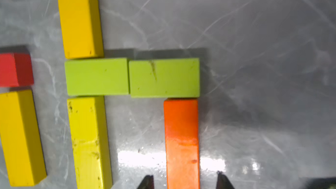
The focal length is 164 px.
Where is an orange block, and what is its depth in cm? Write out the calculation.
Position in the image: (181, 141)
Edge pixels: (166, 153), (199, 152)
Apparent size = √((199 − 166)² + (153 − 152)²) = 33 px
True size ≈ 2.9 cm
Depth = focal length × true size / apparent size = 164 × 2.9 / 33 = 14.4 cm
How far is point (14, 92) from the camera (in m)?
0.159
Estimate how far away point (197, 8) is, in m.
0.142
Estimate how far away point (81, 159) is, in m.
0.157
